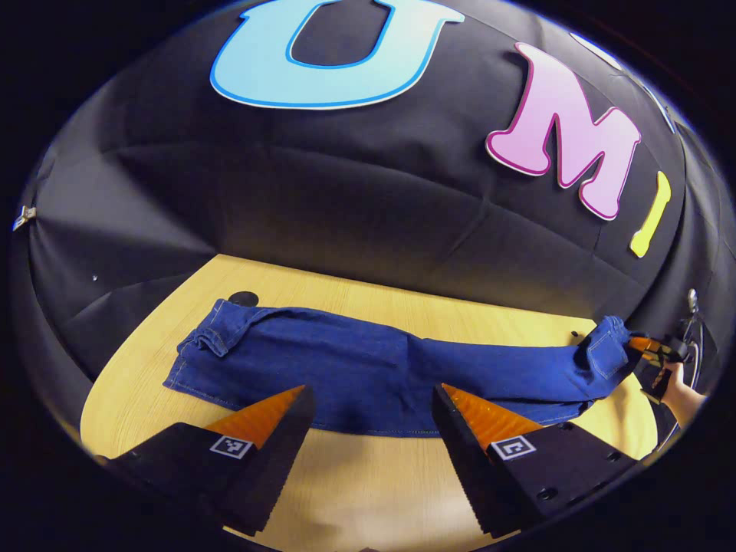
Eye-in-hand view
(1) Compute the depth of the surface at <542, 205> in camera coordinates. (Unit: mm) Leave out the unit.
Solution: 313
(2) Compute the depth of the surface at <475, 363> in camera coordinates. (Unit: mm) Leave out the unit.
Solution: 332
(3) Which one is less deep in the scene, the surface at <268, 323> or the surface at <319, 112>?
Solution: surface at <319, 112>
